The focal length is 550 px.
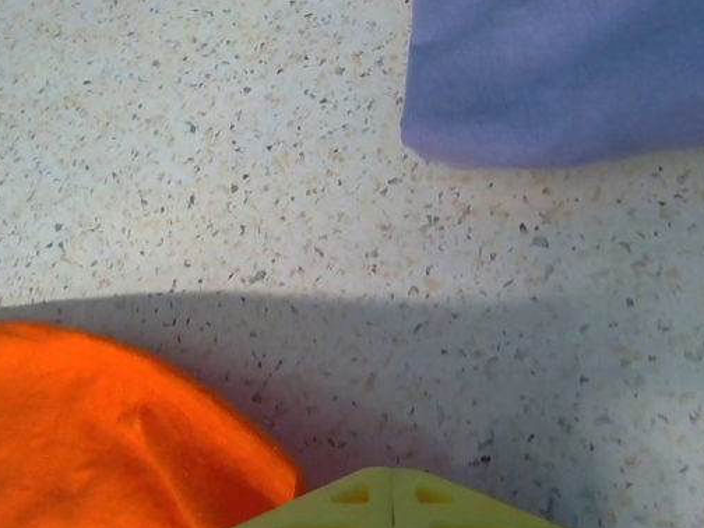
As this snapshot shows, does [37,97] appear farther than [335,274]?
Yes

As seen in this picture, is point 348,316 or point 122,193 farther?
point 122,193

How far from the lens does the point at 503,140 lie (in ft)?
0.512

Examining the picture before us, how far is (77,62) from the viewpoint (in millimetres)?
271

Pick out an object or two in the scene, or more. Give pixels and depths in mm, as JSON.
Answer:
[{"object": "orange shirt", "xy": [63, 456], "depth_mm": 219}, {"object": "lavender shirt", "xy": [608, 50], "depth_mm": 152}]

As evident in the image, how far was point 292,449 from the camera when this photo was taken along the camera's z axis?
18.5 cm

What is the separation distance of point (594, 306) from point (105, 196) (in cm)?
20.3

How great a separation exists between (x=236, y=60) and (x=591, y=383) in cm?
18.4

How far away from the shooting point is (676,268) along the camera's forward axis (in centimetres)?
15.1

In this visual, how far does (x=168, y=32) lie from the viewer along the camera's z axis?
0.252m

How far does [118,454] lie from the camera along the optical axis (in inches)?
8.23

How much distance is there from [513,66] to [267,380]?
13.1cm

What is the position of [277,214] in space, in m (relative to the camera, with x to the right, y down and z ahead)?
(-0.028, -0.018, 0.208)

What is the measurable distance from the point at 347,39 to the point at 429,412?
142mm

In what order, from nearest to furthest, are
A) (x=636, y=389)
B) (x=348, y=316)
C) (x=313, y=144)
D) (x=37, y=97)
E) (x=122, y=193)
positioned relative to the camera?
(x=636, y=389)
(x=348, y=316)
(x=313, y=144)
(x=122, y=193)
(x=37, y=97)

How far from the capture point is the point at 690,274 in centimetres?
15.0

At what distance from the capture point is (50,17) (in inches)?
11.26

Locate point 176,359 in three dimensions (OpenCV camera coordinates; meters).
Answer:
(-0.067, 0.037, 0.212)
